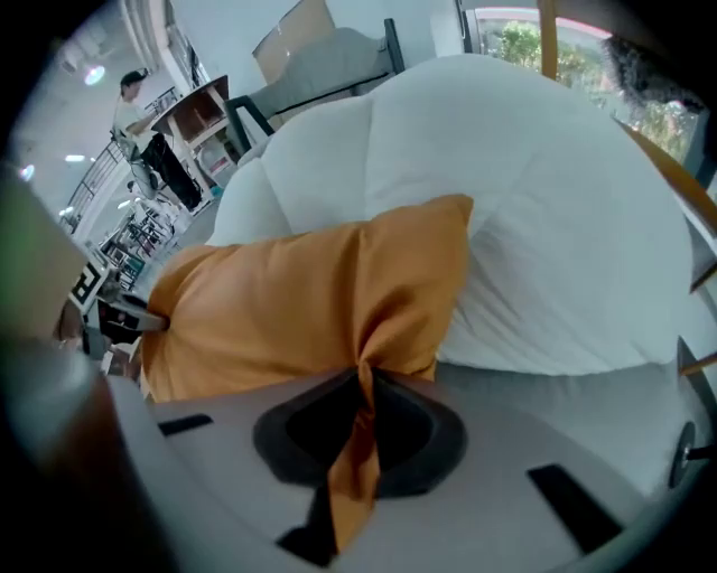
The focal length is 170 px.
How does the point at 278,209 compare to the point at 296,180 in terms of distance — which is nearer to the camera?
the point at 296,180

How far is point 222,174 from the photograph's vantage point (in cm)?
112.6

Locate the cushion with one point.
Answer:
[335, 302]

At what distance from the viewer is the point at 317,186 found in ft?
0.866

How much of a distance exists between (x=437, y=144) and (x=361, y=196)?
0.445 feet

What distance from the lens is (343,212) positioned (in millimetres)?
275

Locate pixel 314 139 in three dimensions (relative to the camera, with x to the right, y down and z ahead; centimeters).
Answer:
(-8.2, -24.2, 21.9)

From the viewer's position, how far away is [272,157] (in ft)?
0.853

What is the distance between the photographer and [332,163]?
0.772 feet

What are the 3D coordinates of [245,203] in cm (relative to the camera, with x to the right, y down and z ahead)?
(-25.4, -18.1, 29.8)

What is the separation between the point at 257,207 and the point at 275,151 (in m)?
0.119

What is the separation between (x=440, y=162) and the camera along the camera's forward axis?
6.04 inches

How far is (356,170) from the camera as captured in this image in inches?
9.09

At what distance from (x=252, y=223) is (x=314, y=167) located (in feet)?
0.576

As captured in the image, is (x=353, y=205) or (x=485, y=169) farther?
(x=353, y=205)

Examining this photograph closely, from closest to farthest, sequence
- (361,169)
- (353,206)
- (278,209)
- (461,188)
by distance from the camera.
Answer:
(461,188) → (361,169) → (353,206) → (278,209)

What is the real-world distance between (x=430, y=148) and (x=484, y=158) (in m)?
0.060

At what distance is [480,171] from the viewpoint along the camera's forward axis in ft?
0.439
